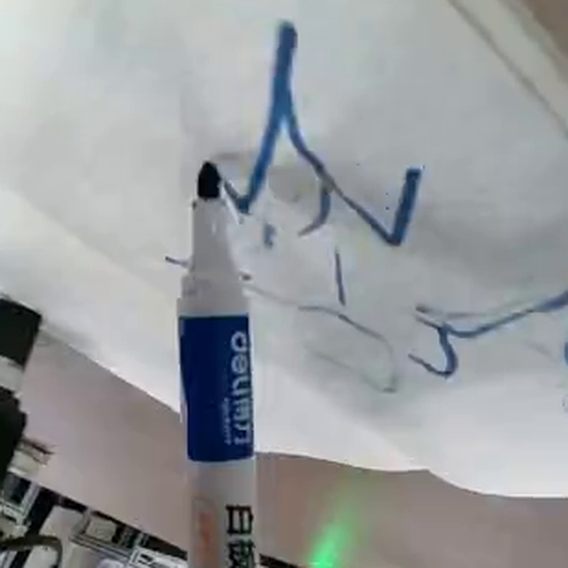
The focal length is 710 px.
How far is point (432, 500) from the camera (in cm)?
35.4
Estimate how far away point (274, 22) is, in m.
0.105
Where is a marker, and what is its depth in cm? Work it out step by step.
Position in the image: (214, 306)
Edges: (192, 487), (254, 485)
Apparent size = sqrt((254 - 192)^2 + (487 - 485)^2) = 62 px
Physical size ≈ 1.2 cm
Depth = focal length * physical size / apparent size = 710 * 1.2 / 62 = 13.7 cm
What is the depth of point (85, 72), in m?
0.130
